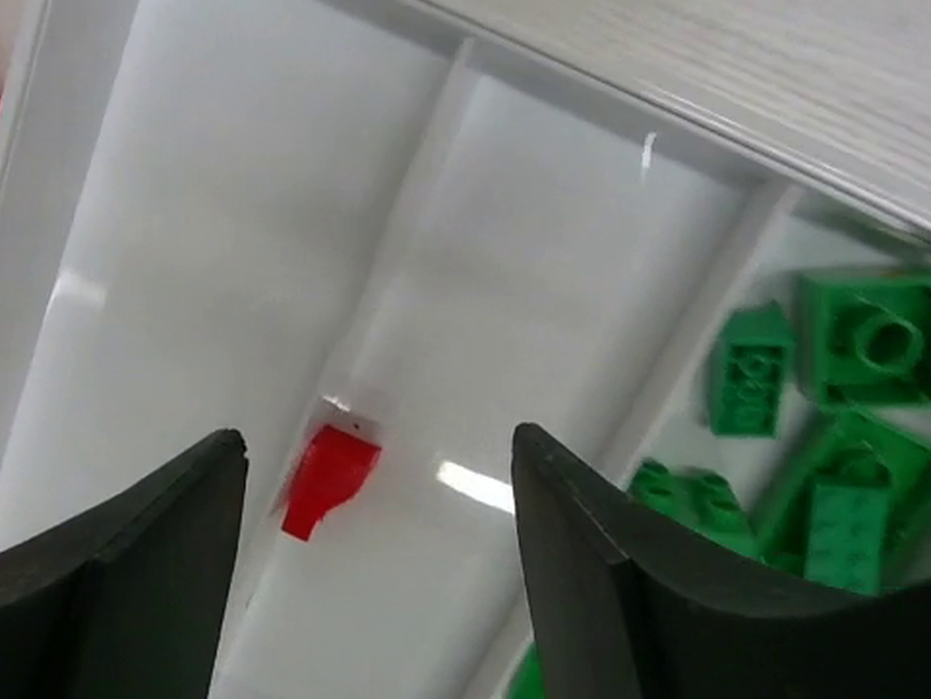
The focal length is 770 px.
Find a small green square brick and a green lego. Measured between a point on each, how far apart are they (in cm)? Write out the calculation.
Small green square brick: at (846, 514), depth ≈ 18.9 cm
Green lego: at (885, 330), depth ≈ 18.0 cm
Gap in the image plane ≈ 4.6 cm
Depth gap = 18.9 - 18.0 = 0.9 cm
Straight-line distance = √(gap in the image plane² + depth gap²) = √(4.6² + 0.9²) = 4.7 cm
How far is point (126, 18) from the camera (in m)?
0.22
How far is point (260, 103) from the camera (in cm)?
22.0
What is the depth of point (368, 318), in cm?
22.5
